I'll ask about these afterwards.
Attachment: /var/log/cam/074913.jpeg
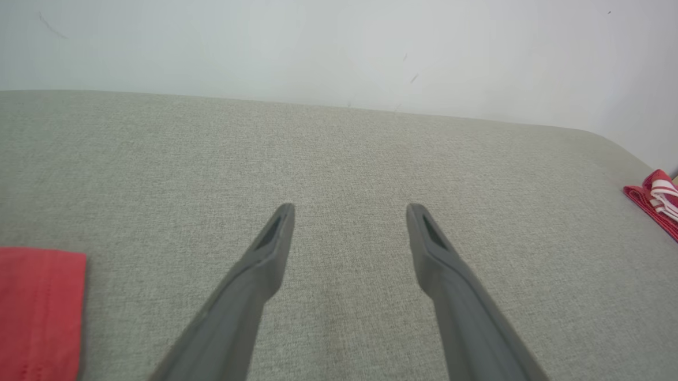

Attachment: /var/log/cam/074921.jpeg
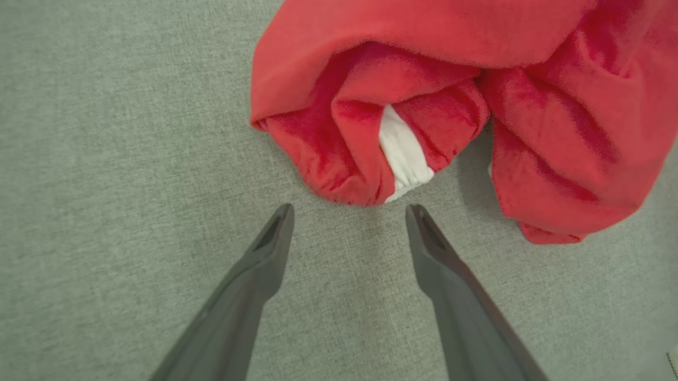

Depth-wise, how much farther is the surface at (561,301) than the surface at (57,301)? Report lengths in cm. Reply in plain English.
Depth difference is 3.7 cm.
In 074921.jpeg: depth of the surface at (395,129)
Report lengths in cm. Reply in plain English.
The depth is 10.9 cm.
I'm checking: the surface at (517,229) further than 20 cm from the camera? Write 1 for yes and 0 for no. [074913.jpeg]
1
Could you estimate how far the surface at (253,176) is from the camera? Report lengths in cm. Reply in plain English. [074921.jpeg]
12.3 cm from the camera.
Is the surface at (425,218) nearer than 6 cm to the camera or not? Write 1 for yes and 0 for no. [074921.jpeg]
0
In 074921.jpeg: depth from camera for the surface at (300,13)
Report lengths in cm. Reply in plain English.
9.3 cm.
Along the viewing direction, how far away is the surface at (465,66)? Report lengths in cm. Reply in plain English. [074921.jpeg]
Roughly 10.0 cm from the viewpoint.
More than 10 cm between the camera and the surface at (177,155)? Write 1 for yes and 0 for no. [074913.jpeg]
1
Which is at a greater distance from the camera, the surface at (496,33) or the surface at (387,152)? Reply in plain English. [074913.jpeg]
The surface at (496,33) is more distant.
